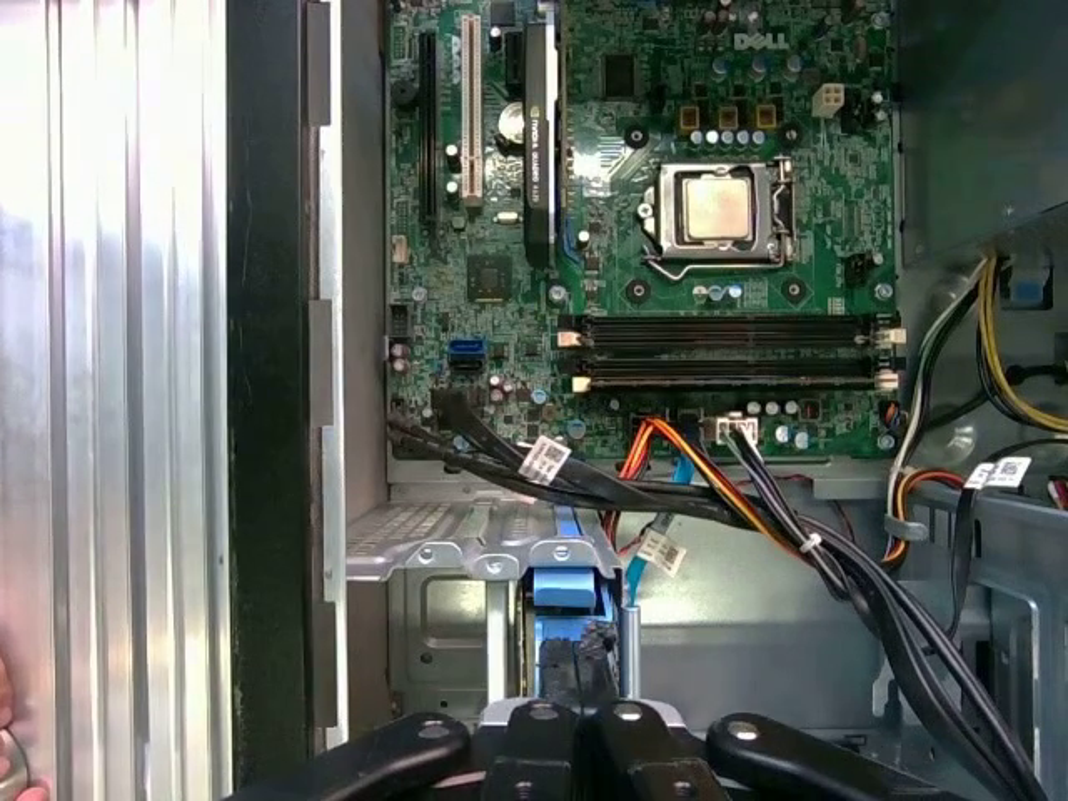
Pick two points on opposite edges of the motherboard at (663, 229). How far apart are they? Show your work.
Physical span: about 24.6 cm
Opposite edges: (389, 229), (895, 229)
Span in pixels = 895 - 389 = 506 px
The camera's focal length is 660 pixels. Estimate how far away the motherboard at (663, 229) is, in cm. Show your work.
Depth = focal length * physical span / span in pixels = 660 * 24.6 / 506 = 32.1 cm
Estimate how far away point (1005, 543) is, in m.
0.245
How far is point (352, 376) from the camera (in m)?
0.263
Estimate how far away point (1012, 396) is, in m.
0.286
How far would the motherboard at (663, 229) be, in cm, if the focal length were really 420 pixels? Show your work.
Depth = focal length * physical span / span in pixels = 420 * 24.6 / 506 = 20.4 cm
